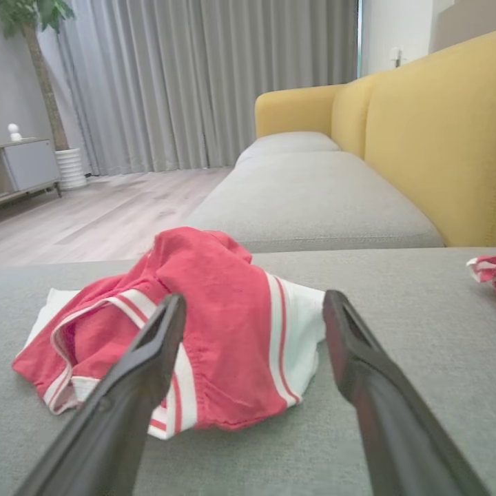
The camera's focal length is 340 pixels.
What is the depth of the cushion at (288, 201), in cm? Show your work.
True size ≈ 49.4 cm
Endpoints: (200, 205), (405, 198)
Size in the image = sqrt((405 - 200)^2 + (205 - 198)^2) = 205 px
Distance = focal length * true size / size in the image = 340 * 49.4 / 205 = 81.9 cm
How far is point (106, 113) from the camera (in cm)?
356.4
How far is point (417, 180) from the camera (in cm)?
83.3
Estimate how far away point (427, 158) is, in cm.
77.8
